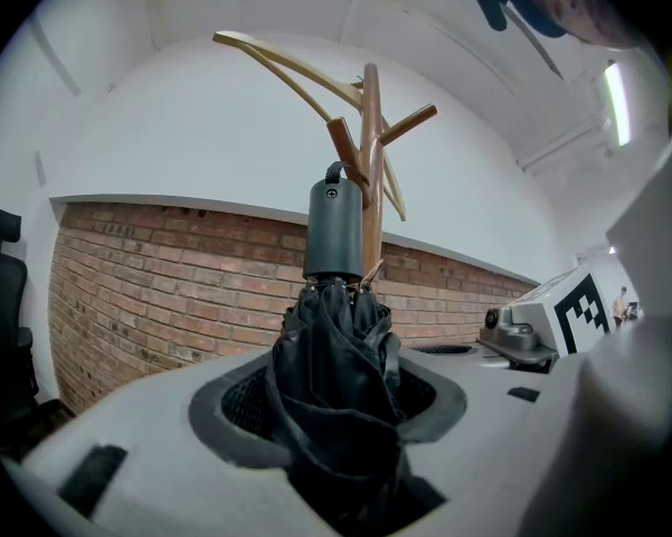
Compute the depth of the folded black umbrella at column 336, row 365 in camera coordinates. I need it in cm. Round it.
about 8 cm
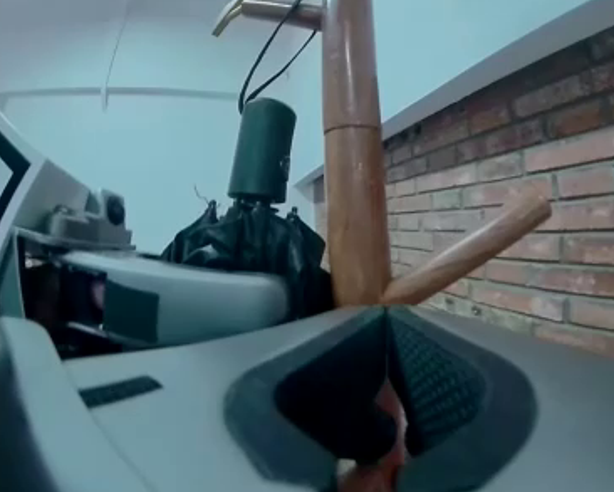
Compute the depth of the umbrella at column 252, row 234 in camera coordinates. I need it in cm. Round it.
about 13 cm
